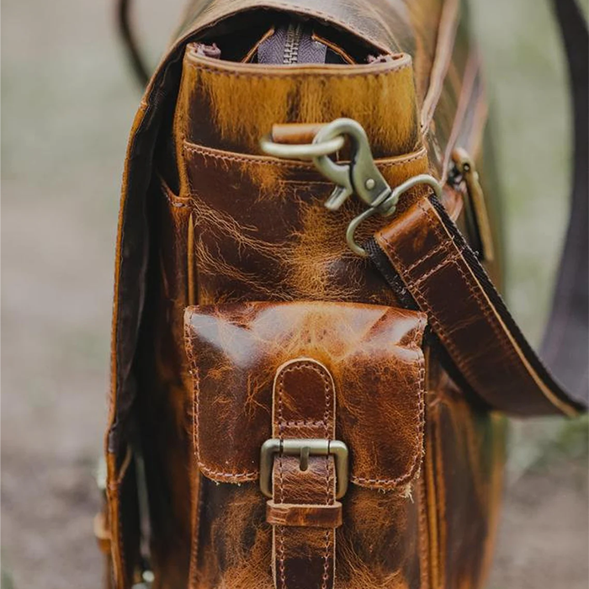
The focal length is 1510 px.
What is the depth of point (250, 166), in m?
0.63
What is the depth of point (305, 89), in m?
0.62
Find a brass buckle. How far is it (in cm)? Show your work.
Location: (304, 454)
Endpoints: (260, 458), (347, 460)
Apparent size = sqrt((347 - 260)^2 + (460 - 458)^2) = 87 px
Physical size: about 3.7 cm
Distance = focal length * physical size / apparent size = 1510 * 3.7 / 87 = 64.2 cm
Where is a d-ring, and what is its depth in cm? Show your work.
Location: (301, 148)
Endpoints: (262, 149), (342, 146)
Apparent size = sqrt((342 - 262)^2 + (149 - 146)^2) = 80 px
Physical size: about 3.3 cm
Distance = focal length * physical size / apparent size = 1510 * 3.3 / 80 = 62.3 cm
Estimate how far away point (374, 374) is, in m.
0.64
